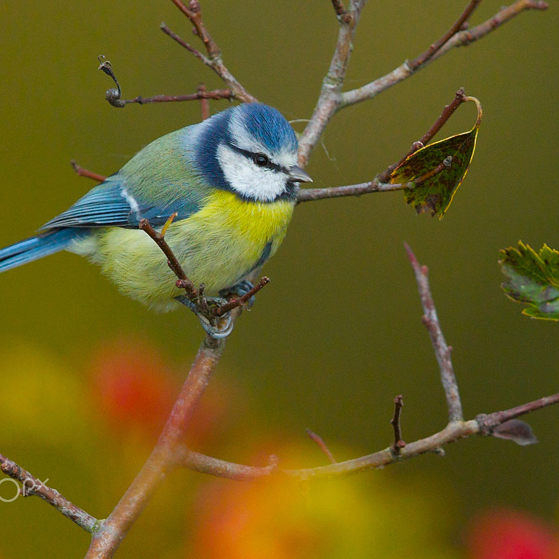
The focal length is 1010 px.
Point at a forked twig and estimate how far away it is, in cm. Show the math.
Location: (389, 171)
Endpoints: (298, 203), (480, 114)
Size in pixels = sqrt((480 - 298)^2 + (203 - 114)^2) = 203 px
Actual size: about 5.4 cm
Distance from the camera = focal length * actual size / size in pixels = 1010 * 5.4 / 203 = 26.9 cm
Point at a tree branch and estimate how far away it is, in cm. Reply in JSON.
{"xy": [428, 442], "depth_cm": 25.7}
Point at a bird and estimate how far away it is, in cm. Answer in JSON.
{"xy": [201, 200], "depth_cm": 35.8}
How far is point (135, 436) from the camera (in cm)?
27.2
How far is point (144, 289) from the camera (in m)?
0.364
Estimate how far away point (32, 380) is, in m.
0.271
